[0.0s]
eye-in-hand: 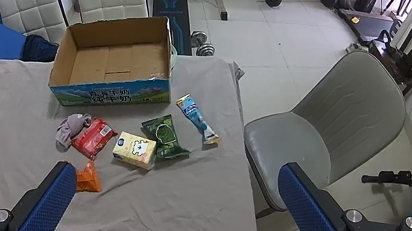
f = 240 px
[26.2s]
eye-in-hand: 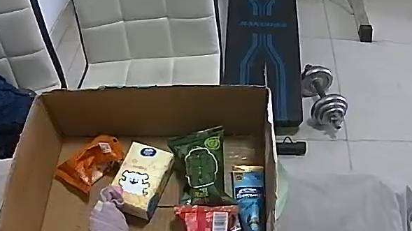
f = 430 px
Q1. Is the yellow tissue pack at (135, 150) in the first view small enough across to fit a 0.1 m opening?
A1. Yes

